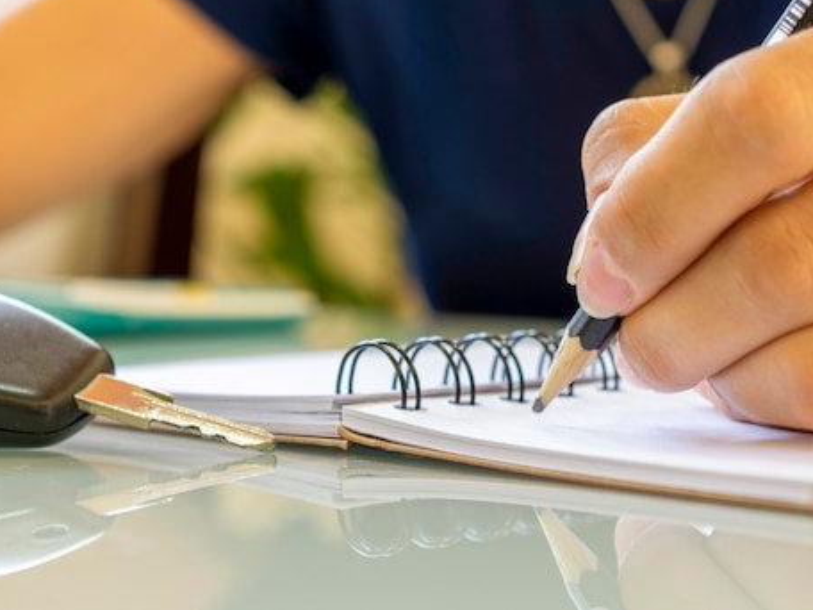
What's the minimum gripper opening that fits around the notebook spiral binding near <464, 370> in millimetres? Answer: 12 millimeters
